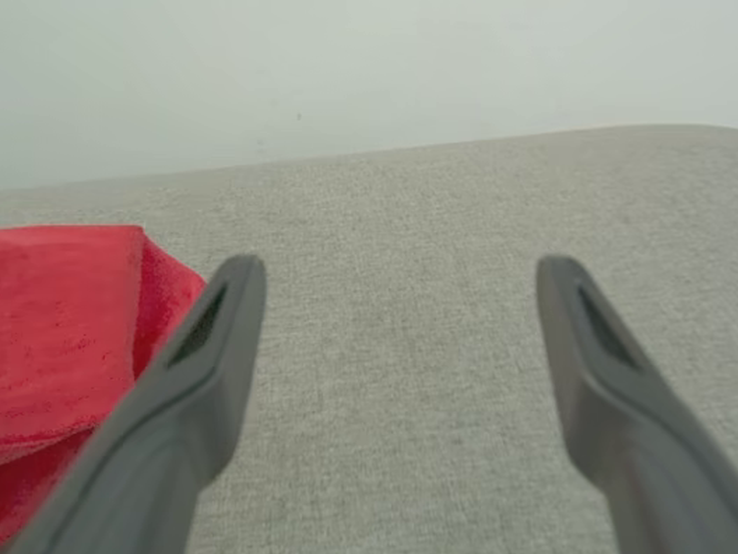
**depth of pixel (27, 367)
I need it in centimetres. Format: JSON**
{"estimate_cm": 19.9}

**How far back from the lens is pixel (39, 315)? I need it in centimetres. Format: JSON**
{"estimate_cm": 21.0}

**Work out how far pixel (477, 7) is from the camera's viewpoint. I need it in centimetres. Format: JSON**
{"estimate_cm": 56.3}

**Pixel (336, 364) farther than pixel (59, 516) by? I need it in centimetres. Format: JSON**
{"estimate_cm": 20.1}

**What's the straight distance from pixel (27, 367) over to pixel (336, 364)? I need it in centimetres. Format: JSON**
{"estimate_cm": 11.1}

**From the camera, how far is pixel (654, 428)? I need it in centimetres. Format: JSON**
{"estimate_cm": 7.6}

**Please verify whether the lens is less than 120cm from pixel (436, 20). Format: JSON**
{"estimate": true}

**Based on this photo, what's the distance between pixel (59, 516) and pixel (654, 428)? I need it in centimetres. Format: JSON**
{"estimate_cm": 6.3}

